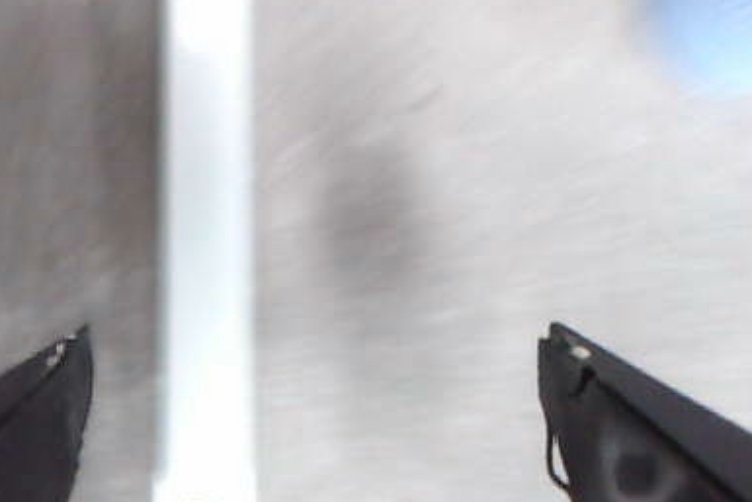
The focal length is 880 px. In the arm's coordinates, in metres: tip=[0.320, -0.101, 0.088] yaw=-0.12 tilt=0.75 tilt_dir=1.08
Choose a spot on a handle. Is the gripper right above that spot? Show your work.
Handle: at (208, 200)
Where the gripper would land: (217, 400)
Offset right in the picture ≈ -0.003 m
Offset up in the picture ≈ 0.047 m
Picture right, in the arm's axes = (cos(yaw), sin(yaw)) = (cos(-0.12), sin(-0.12)) = (0.993, -0.120)
Picture up, in the arm's axes = (-sin(yaw), cos(yaw)) = (0.120, 0.993)
Move = offset right × picture right + offset up × picture up = -0.003 × (0.993, -0.120) + 0.047 × (0.120, 0.993) = (0.003, 0.047) m
Target = tip + move = (0.320, -0.101) + (0.003, 0.047) = (0.323, -0.054) m
Length of the move = √(0.003² + 0.047²) = 0.047 m
Lined up (within 0.02 m)? 0.047 ≥ 0.02, so no
